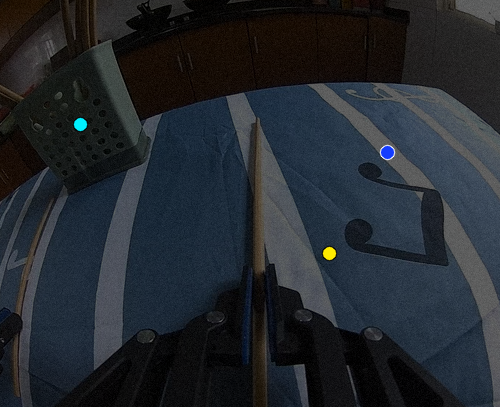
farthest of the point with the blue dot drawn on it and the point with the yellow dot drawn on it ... the point with the blue dot drawn on it
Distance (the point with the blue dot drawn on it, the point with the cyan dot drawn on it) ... 32.2 cm
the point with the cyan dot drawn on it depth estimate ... 17.9 cm
